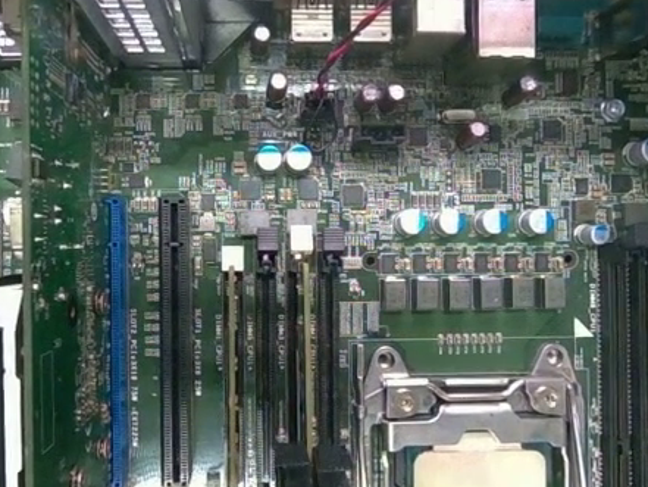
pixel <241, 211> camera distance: 7.3 in
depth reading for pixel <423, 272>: 7.6 in
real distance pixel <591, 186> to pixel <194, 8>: 5.5 in
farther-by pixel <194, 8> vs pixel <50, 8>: 1.5 in
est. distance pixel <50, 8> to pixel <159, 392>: 4.6 in
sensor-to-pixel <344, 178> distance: 7.5 in
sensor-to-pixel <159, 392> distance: 7.2 in
